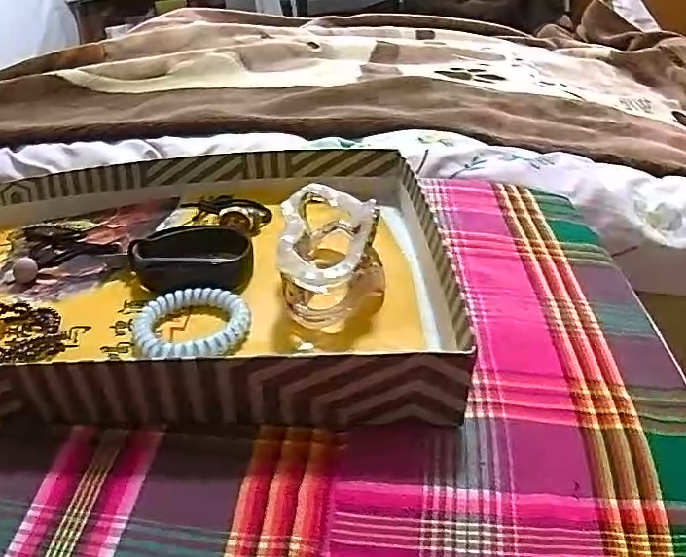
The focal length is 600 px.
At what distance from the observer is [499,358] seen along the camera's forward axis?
0.872 feet

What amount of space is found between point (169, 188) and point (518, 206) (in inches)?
9.66

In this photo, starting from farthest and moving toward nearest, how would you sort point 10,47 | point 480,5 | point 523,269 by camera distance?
point 480,5 > point 10,47 > point 523,269

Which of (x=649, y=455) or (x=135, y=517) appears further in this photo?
(x=649, y=455)

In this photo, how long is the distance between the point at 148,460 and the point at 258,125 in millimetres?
620

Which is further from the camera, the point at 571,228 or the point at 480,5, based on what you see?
the point at 480,5

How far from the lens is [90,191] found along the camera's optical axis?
0.407 meters

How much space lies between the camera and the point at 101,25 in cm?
250.0

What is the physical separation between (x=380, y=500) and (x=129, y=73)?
0.989 metres

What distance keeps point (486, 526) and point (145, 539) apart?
11.5 cm

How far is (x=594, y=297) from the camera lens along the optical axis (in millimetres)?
317

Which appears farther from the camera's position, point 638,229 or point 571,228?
point 638,229

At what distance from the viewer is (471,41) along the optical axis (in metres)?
1.657

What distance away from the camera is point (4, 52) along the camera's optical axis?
6.291ft

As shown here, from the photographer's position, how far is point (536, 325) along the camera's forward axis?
29.0 cm

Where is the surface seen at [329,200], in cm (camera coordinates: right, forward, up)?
(-0.6, 32.4, 4.2)

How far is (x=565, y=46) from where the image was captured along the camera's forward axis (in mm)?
1769

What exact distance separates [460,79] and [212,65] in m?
0.461

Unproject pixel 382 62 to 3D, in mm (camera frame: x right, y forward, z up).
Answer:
(106, 1215, 457)

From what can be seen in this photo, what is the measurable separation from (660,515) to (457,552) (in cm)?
8.5

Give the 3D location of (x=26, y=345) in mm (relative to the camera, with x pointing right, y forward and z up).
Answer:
(-145, 249, -27)

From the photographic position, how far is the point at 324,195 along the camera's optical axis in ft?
1.062

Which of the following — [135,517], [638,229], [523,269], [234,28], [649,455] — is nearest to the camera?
[135,517]
